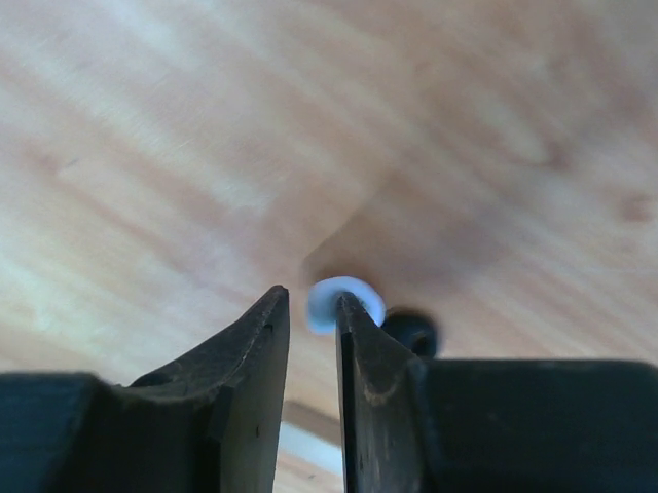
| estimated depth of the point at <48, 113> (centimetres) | 13.3 |
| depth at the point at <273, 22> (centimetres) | 10.8 |
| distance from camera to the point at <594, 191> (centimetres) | 12.3 |
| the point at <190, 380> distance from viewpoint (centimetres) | 7.5 |
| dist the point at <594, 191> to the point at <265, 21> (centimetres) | 10.0 |
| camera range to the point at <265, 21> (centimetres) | 10.8 |
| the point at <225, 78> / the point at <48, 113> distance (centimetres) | 6.0 |
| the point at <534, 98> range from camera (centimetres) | 11.0 |
